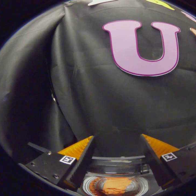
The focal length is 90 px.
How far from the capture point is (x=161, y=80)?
229 mm

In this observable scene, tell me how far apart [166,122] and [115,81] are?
284 millimetres

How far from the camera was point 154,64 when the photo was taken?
216mm

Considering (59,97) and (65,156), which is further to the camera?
(59,97)

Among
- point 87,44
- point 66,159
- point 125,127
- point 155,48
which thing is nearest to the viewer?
point 66,159

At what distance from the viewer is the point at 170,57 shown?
179 mm

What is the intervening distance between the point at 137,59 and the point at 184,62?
17.2 cm

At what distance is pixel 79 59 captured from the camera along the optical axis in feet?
0.91

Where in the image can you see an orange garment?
[116, 186]

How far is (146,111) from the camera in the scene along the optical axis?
28.6cm

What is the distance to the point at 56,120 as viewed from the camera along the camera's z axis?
349 mm

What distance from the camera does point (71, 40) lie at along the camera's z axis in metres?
0.24

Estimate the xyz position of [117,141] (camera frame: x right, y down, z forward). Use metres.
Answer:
(0.074, 0.217, 0.342)

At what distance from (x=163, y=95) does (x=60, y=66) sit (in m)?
0.39

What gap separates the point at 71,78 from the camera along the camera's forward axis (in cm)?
30.3

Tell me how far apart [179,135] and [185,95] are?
0.789 ft

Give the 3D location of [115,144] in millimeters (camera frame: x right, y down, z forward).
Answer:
(69, 239, 344)

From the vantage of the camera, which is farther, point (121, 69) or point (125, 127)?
point (125, 127)
